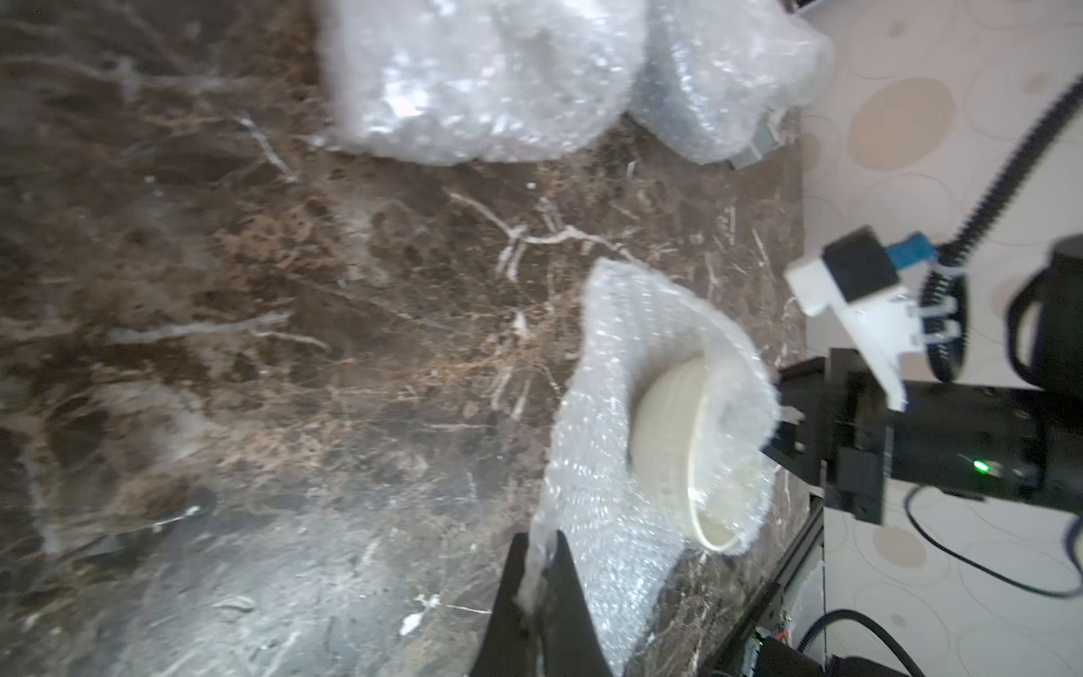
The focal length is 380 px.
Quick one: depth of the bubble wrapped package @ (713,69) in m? 0.22 m
